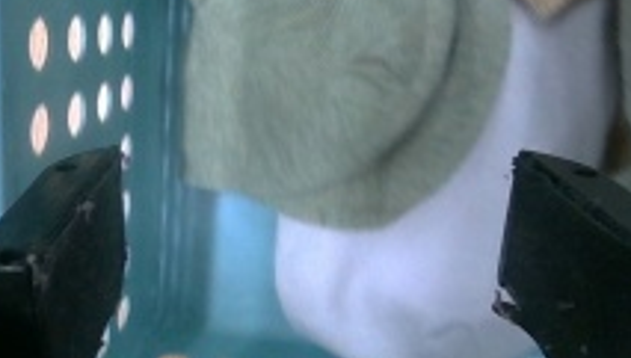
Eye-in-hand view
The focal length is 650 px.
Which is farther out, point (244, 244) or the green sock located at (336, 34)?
It's point (244, 244).
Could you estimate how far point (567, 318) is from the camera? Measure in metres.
Roughly 0.094 metres from the viewpoint.
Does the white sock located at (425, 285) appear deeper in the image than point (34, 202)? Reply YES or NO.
YES
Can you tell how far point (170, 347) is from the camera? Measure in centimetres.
Approximately 18.1 centimetres.
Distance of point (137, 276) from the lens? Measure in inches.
Depth: 6.9 inches.
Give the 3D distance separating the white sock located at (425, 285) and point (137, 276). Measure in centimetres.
Looks like 7.7 centimetres.
